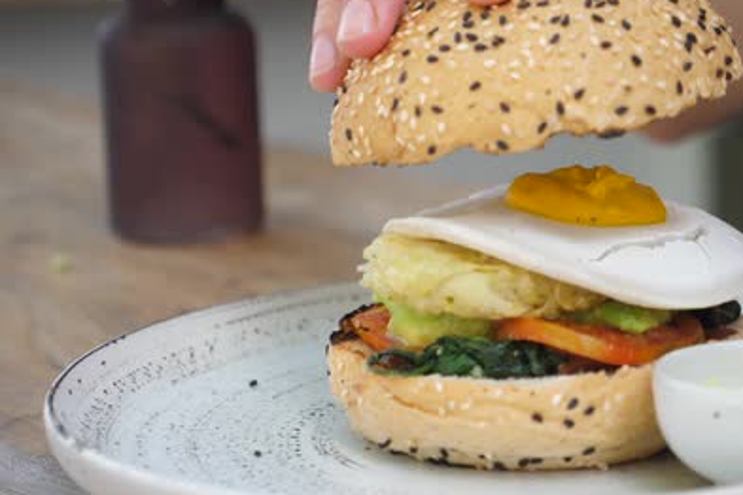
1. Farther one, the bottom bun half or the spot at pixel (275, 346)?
the spot at pixel (275, 346)
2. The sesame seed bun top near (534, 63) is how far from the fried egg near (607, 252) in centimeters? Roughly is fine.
approx. 5 centimetres
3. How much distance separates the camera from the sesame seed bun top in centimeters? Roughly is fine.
approx. 52 centimetres
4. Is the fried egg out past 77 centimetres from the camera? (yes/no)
no
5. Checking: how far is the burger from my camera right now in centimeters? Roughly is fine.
approx. 53 centimetres
